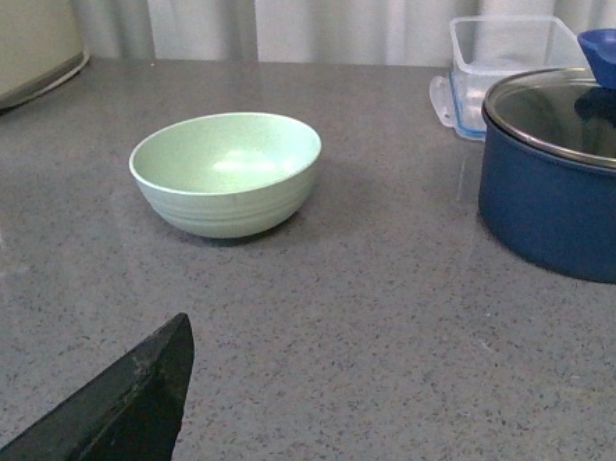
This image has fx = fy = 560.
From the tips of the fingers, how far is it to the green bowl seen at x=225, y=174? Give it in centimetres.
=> around 37.3 centimetres
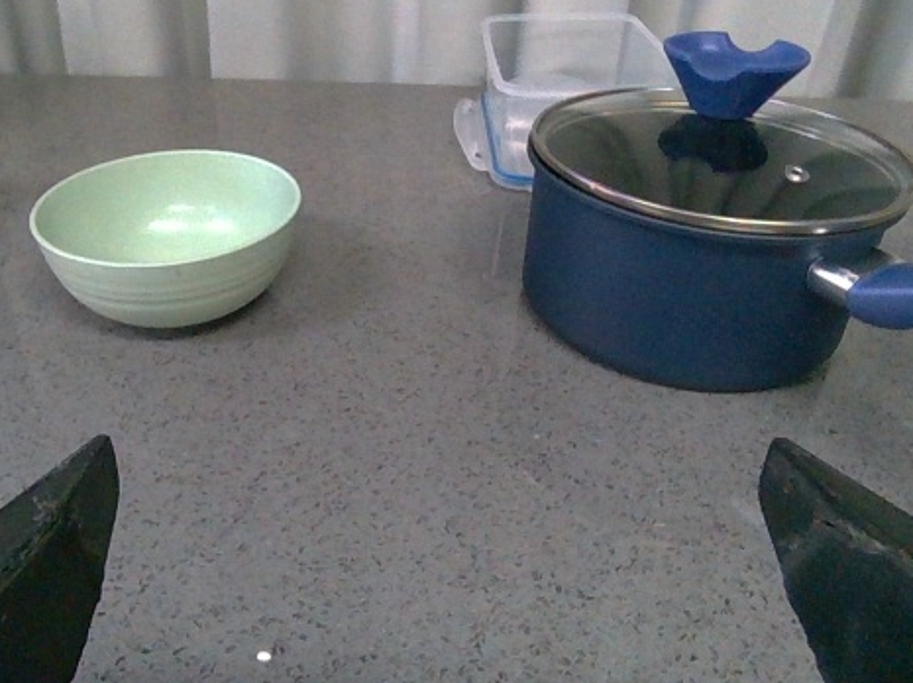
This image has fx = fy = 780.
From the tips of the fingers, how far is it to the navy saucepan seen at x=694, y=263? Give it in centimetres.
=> around 25.4 centimetres
